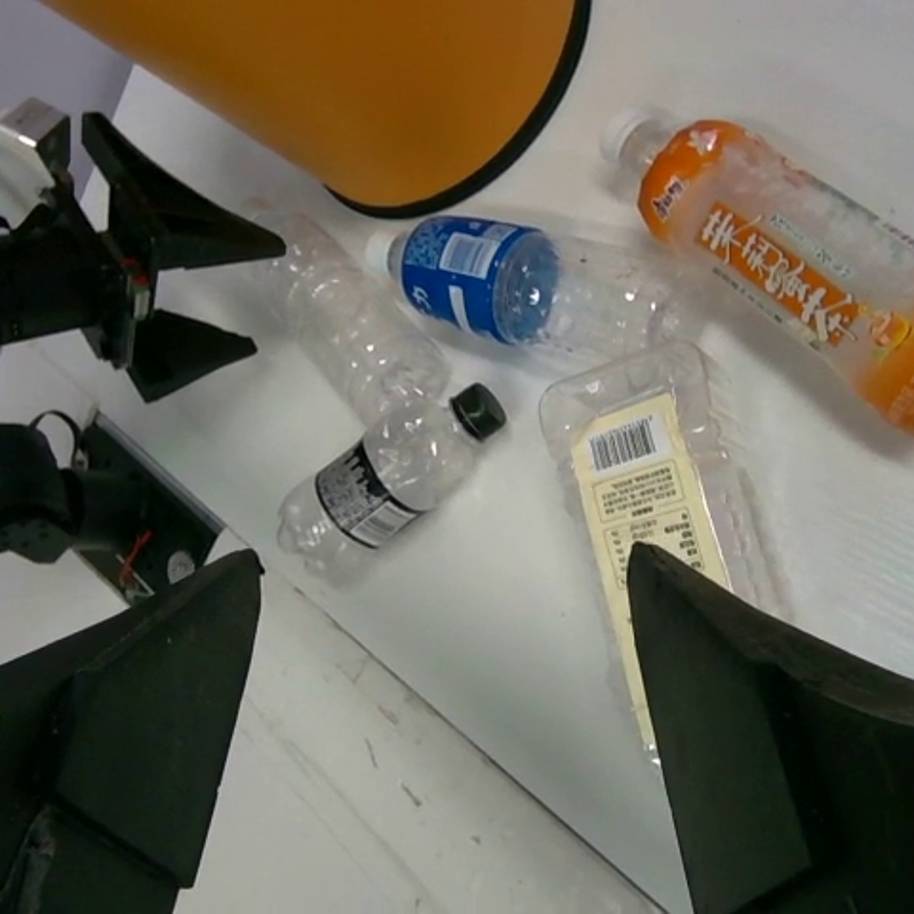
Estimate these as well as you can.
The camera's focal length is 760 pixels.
the bottle located at (913, 328) forward offset from the jaw tips along the approach axis: 0.14 m
Euclidean distance to the label located at (355, 496) from fingertips: 0.29 m
the bottle located at (913, 328) left-right relation to gripper: right
